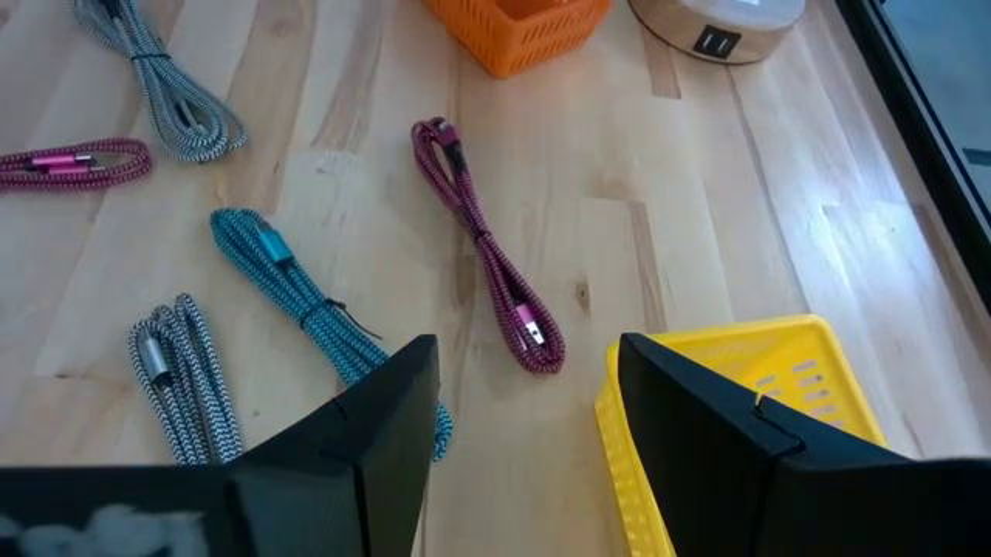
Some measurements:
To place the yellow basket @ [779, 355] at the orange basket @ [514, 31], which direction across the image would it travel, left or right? Left
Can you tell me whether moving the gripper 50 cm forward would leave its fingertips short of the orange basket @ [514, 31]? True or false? False
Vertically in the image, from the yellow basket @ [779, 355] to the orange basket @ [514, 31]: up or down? Up
